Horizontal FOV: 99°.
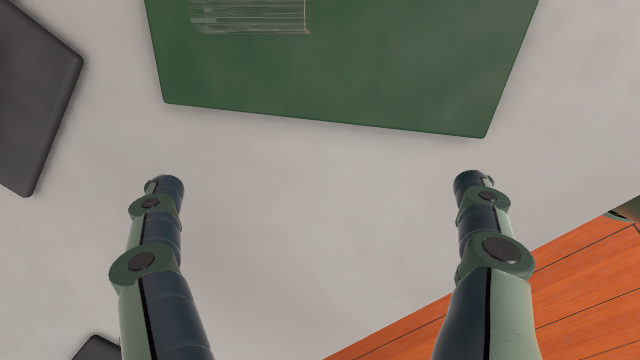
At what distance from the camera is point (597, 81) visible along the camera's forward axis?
0.750 feet

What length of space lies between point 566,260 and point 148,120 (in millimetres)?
1682

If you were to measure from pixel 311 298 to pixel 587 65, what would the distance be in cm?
38.7

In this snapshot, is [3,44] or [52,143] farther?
[52,143]

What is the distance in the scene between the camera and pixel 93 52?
26.0 centimetres

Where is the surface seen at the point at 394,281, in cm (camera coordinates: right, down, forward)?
(9.7, 13.3, 36.1)

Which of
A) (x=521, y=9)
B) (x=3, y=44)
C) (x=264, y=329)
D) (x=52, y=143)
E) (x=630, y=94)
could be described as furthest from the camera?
(x=264, y=329)

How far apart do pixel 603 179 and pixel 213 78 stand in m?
0.380

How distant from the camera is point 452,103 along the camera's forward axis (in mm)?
234

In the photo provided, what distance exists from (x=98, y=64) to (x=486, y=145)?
1.244 ft

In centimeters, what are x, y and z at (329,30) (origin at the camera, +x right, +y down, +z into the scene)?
(0.7, -11.8, 21.8)

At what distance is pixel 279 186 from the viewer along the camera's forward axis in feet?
1.016

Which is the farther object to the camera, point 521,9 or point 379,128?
point 379,128

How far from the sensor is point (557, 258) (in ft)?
4.137

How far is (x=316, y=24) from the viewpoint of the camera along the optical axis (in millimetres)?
217

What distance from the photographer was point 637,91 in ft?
0.752

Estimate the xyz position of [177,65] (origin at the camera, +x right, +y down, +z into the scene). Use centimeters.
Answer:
(-12.5, -10.1, 24.3)

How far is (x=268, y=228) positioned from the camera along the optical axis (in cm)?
34.0

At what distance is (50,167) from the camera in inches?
13.00

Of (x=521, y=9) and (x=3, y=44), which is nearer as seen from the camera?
(x=521, y=9)

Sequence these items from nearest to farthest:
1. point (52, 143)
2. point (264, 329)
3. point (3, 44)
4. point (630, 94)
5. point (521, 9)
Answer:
point (521, 9)
point (630, 94)
point (3, 44)
point (52, 143)
point (264, 329)

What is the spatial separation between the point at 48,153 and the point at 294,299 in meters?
0.351

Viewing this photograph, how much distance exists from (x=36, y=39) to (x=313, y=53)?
25.1cm
